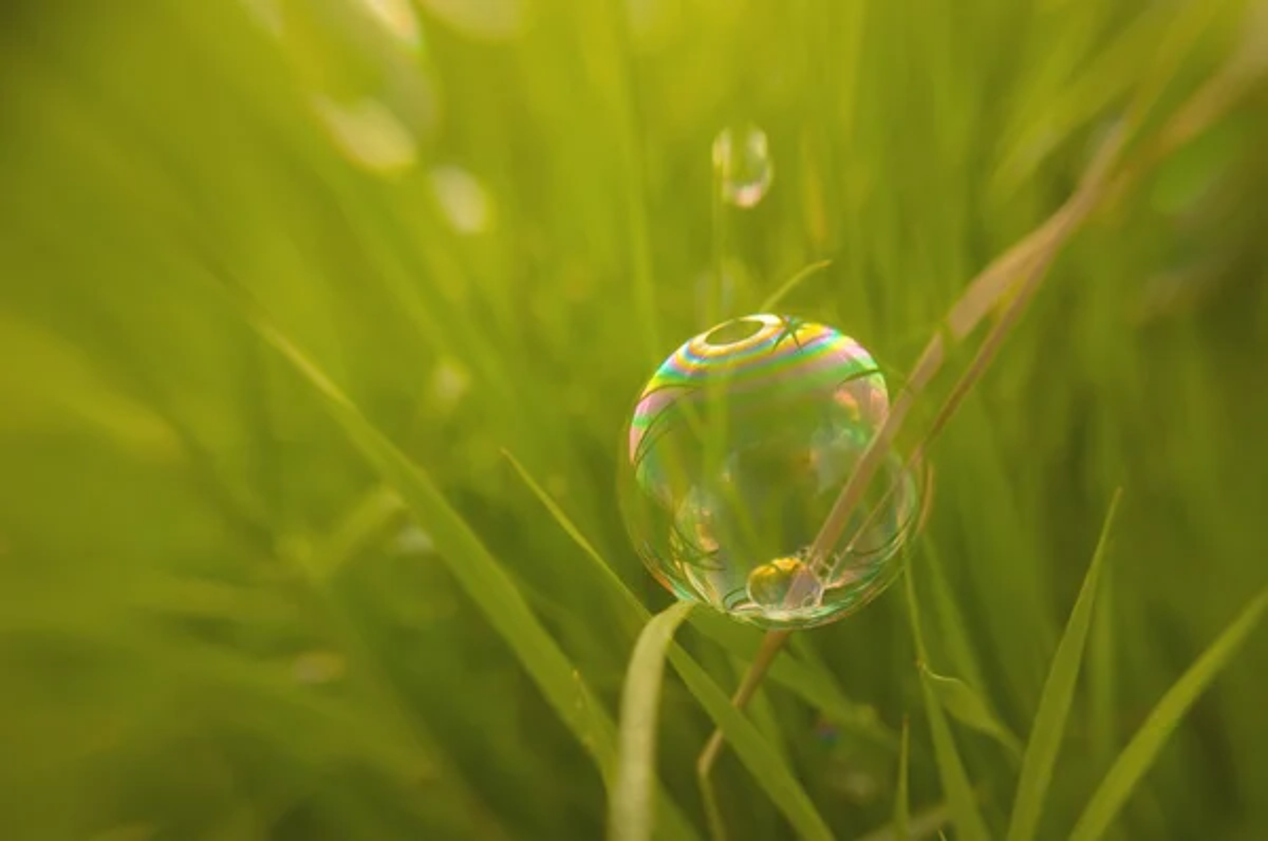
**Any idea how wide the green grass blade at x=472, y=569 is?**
0.5 cm

